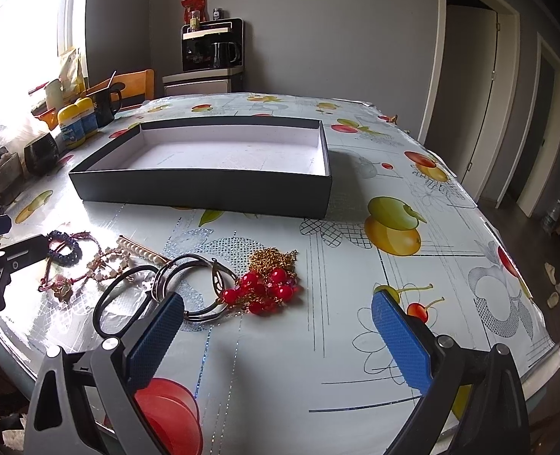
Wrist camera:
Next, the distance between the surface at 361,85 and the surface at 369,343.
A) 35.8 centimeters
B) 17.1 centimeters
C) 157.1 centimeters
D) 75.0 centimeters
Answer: C) 157.1 centimeters
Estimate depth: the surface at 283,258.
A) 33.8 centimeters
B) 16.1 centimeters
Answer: B) 16.1 centimeters
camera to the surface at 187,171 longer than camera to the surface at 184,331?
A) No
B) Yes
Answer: B) Yes
